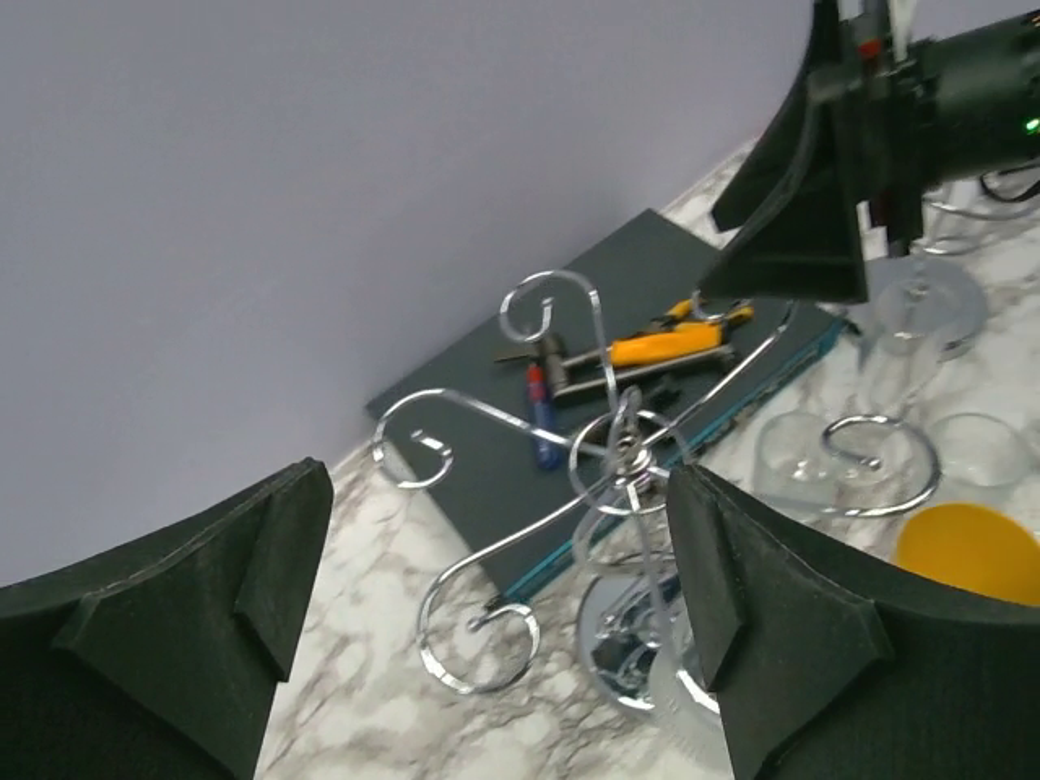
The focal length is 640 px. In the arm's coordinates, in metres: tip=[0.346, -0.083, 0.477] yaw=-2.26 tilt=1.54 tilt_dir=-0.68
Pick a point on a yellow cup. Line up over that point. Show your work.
Yellow cup: pixel (962, 545)
Going straight down, the gripper lands at: (643, 772)
Offset right in the image ~ 0.231 m
Offset up in the image ~ 0.102 m
Image right, in the arm's axes = (cos(yaw), sin(yaw)) = (cos(-2.26), sin(-2.26)) = (-0.636, -0.772)
Image up, in the arm's axes = (-sin(yaw), cos(yaw)) = (0.772, -0.636)
Move = offset right * image right + offset up * image up = 0.231 * (-0.636, -0.772) + 0.102 * (0.772, -0.636) = (-0.068, -0.243) m
Goal = tip + move = (0.346, -0.083) + (-0.068, -0.243) = (0.278, -0.326) m
Length of the move = sqrt((-0.068)**2 + (-0.243)**2) = 0.252 m
Lined up before moving (within 0.02 m)? 0.252 >= 0.02, so no
